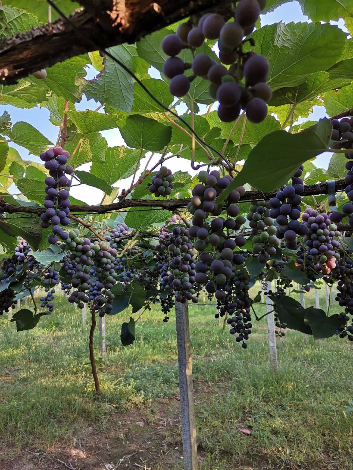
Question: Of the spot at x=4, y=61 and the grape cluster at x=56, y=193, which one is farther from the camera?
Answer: the grape cluster at x=56, y=193

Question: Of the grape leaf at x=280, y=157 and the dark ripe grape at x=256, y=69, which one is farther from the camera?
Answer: the grape leaf

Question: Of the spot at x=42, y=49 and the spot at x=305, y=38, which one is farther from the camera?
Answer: the spot at x=305, y=38

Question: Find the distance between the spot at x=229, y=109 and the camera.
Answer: 11.0 in

